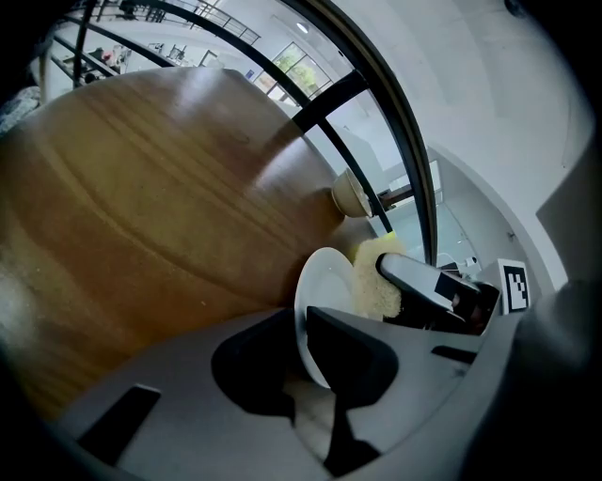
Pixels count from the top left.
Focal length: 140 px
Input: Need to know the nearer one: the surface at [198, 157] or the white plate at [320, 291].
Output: In the depth comparison of the surface at [198, 157] and the white plate at [320, 291], the closer one is the surface at [198, 157].
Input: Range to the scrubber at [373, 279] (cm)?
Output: The distance from the camera to the scrubber at [373, 279] is 13.7 centimeters.
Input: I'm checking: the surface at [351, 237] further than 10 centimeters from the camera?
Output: Yes
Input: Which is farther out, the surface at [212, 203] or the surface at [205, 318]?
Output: Of the pair the surface at [212, 203] and the surface at [205, 318], the one farther out is the surface at [212, 203].
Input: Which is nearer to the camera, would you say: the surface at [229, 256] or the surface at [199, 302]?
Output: Comparing the surface at [229, 256] and the surface at [199, 302], the smaller distance from the camera belongs to the surface at [199, 302].
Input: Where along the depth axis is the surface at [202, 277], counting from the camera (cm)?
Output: The surface at [202, 277] lies at roughly 7.2 centimeters from the camera.
